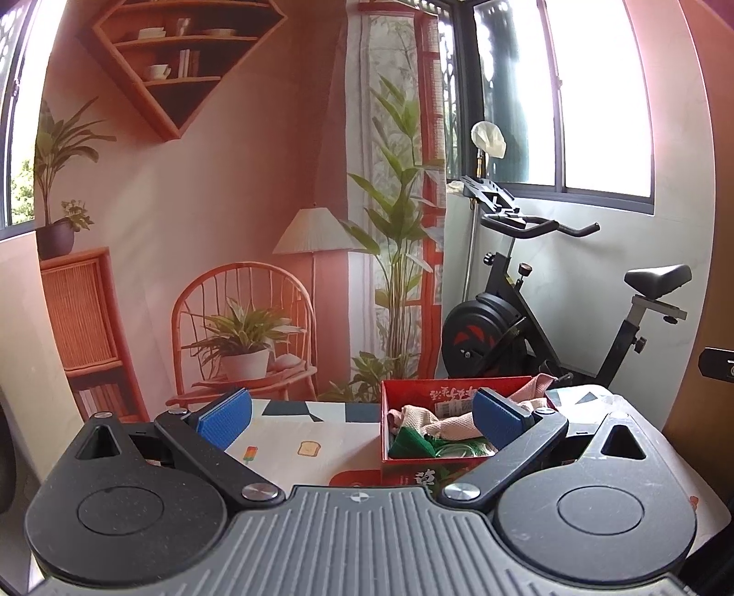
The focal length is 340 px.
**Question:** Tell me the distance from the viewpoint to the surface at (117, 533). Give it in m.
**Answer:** around 0.038 metres

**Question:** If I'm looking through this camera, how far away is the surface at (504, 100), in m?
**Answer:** around 1.534 metres

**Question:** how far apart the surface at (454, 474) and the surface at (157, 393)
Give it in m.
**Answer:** around 0.782 metres

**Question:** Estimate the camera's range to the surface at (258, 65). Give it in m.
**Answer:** around 0.705 metres

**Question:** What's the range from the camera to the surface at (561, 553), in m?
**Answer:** around 0.038 metres

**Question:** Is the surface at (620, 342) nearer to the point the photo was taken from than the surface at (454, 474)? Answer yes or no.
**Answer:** no

